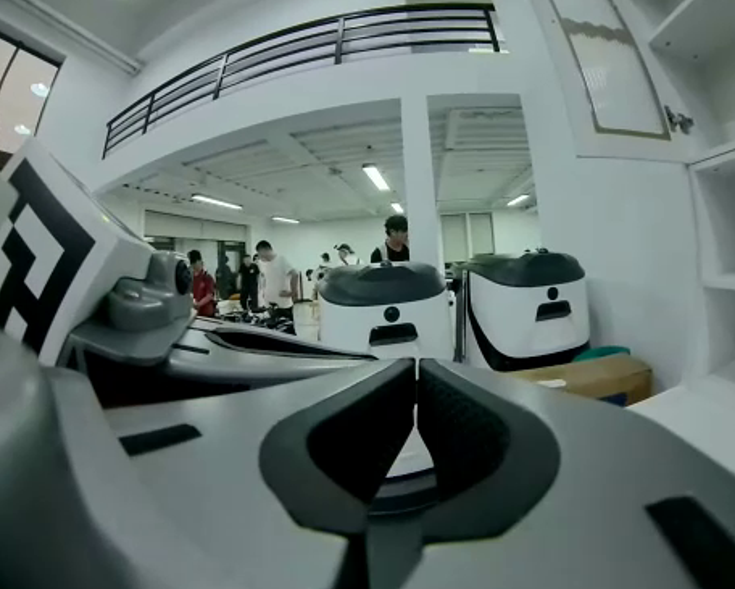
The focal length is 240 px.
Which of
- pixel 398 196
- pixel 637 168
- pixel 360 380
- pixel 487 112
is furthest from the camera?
pixel 398 196

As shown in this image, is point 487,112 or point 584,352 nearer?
point 584,352

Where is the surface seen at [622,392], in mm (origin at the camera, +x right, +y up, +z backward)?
(777, -370, -517)

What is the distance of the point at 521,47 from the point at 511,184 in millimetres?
2848

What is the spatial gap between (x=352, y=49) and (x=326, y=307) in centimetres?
249.1

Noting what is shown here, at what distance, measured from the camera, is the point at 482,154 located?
2.785 meters

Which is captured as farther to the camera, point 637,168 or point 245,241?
point 245,241

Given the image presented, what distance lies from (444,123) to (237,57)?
8.617 ft

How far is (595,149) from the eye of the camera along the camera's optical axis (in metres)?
0.248

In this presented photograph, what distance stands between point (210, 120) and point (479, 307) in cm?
300.3

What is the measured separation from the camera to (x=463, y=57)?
4.177 ft

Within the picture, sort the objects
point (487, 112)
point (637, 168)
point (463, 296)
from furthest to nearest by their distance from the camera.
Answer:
1. point (487, 112)
2. point (463, 296)
3. point (637, 168)

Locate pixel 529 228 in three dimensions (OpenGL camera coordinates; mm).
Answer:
(3063, 1182, -3850)

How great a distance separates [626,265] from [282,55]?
10.985ft

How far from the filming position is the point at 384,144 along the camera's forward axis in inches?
106.67

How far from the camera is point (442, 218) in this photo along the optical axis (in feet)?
14.184

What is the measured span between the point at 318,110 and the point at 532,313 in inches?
84.03

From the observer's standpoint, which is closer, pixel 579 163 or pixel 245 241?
pixel 579 163

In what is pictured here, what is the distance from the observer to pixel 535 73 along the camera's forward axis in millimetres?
922

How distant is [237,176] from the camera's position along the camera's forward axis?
3601 mm

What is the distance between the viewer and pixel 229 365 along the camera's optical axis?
10.5 centimetres

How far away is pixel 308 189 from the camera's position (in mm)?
4201

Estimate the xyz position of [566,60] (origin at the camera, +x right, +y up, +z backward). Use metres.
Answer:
(0.355, 0.427, -0.223)
